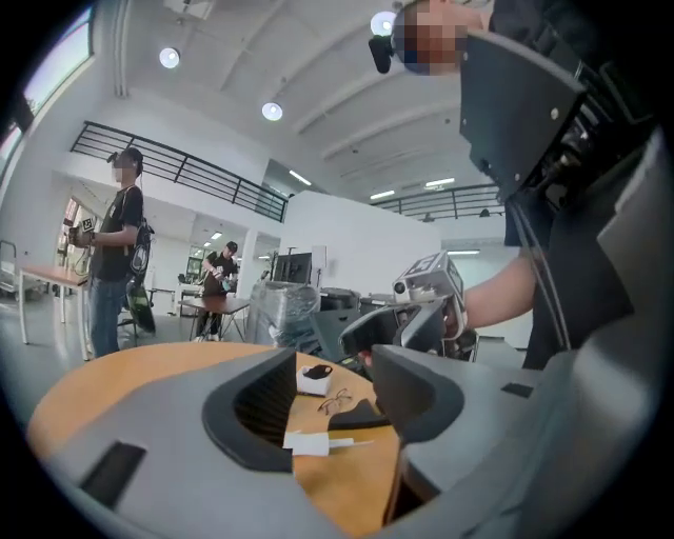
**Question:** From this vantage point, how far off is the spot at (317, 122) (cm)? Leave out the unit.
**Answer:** 537

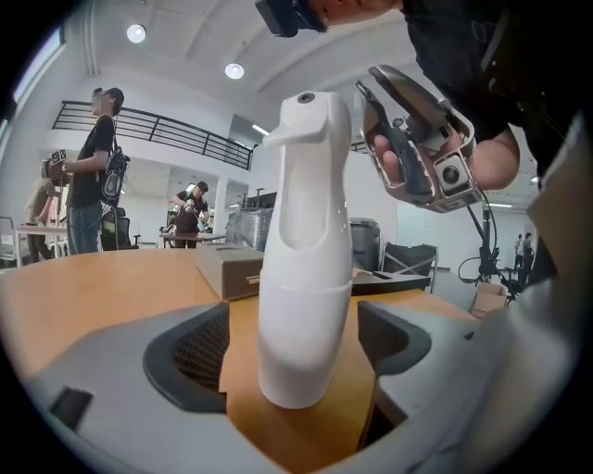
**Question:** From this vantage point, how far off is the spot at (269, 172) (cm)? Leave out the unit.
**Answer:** 502

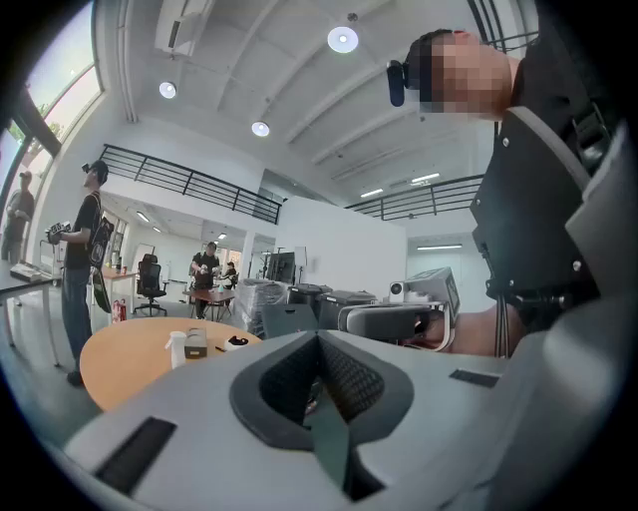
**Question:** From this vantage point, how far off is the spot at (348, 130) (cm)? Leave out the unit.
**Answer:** 561

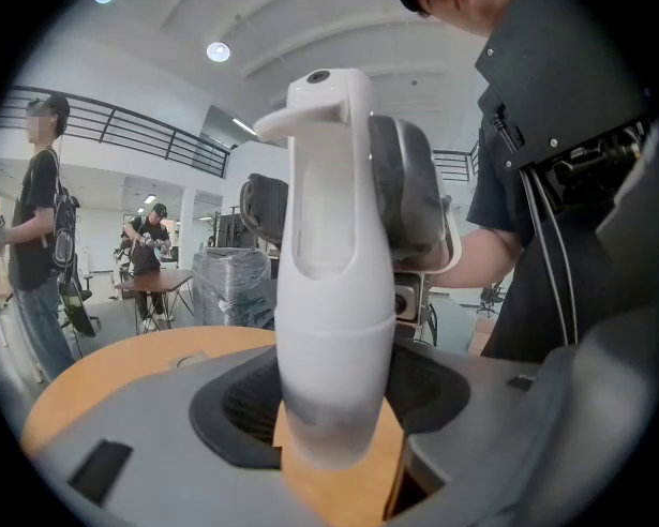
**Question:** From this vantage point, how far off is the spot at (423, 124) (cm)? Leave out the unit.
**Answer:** 534

